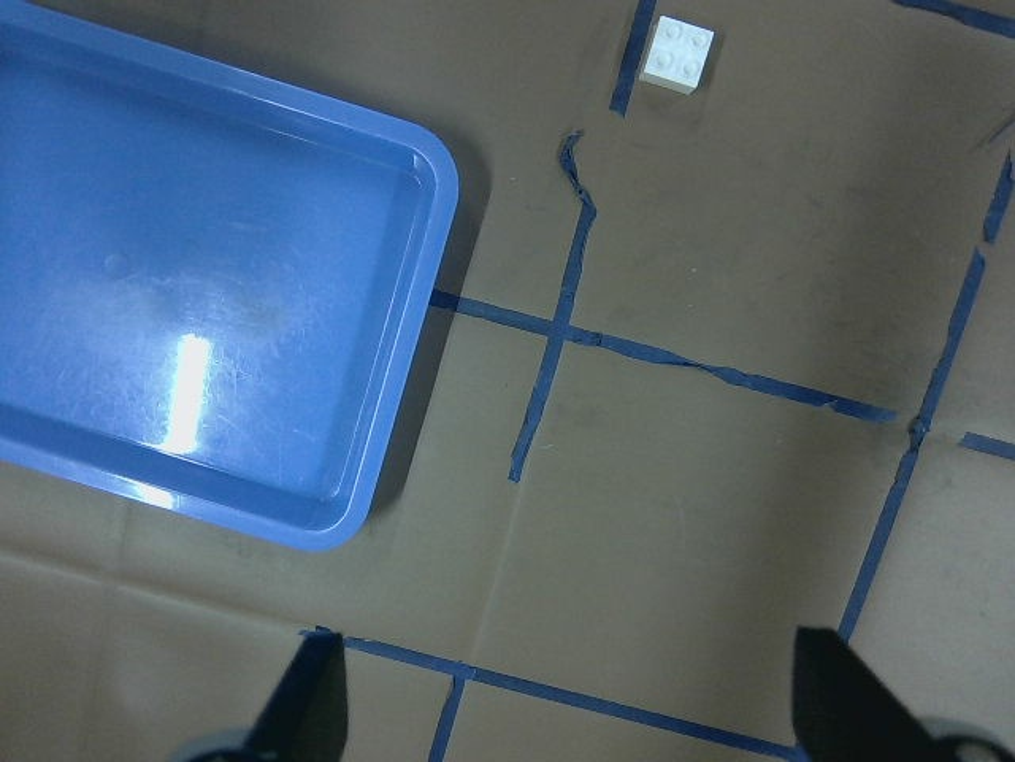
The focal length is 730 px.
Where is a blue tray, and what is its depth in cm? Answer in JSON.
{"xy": [224, 234], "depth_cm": 45.4}
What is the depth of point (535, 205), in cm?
45.0
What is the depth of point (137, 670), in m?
0.502
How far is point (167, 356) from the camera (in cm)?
46.7
